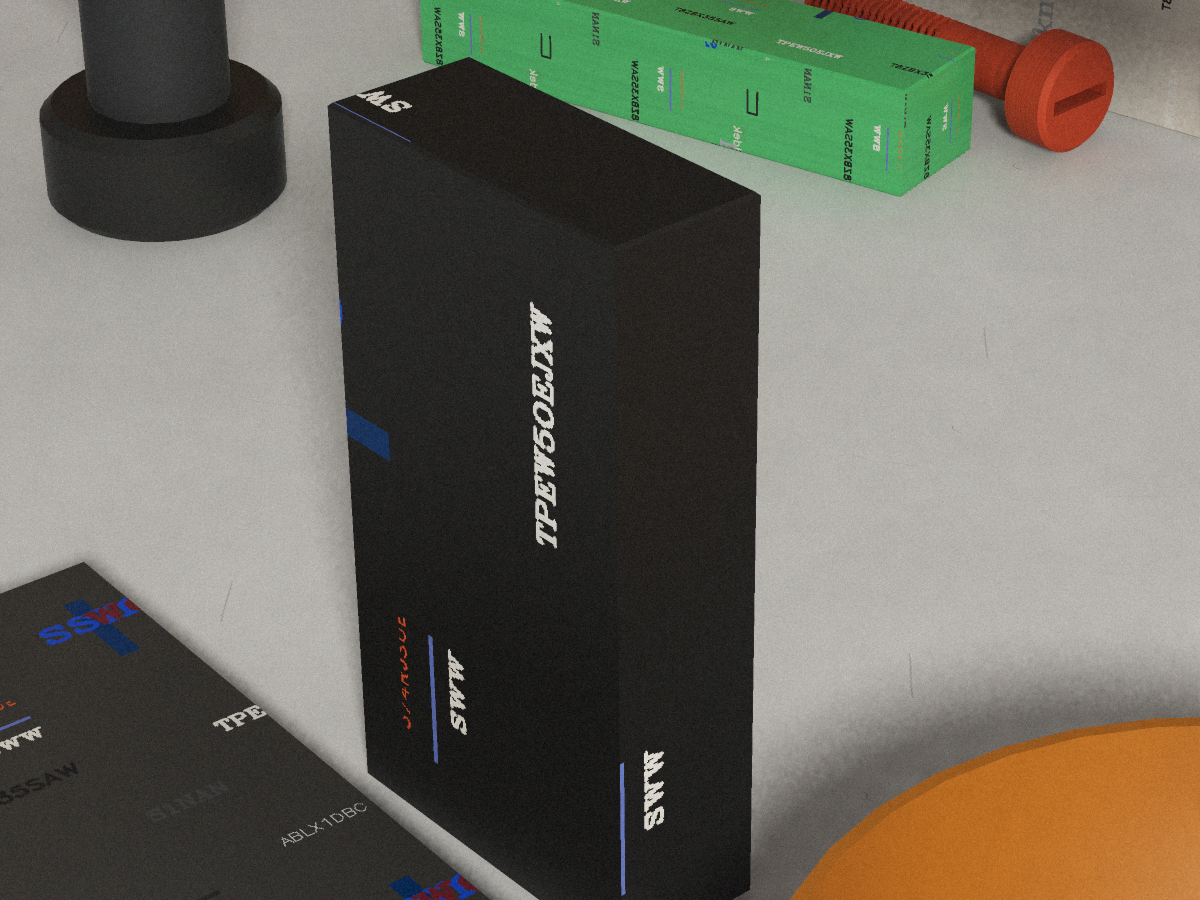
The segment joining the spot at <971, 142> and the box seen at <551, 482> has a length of forty-four centimetres.
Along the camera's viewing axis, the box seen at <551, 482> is sixty-three centimetres out.
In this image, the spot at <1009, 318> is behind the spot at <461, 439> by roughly twenty-eight centimetres.
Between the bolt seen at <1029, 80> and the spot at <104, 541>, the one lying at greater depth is the bolt seen at <1029, 80>.
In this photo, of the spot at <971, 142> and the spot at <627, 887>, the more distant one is the spot at <971, 142>.
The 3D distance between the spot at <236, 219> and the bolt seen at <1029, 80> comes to twenty-six centimetres.
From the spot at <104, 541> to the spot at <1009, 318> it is twenty-eight centimetres.
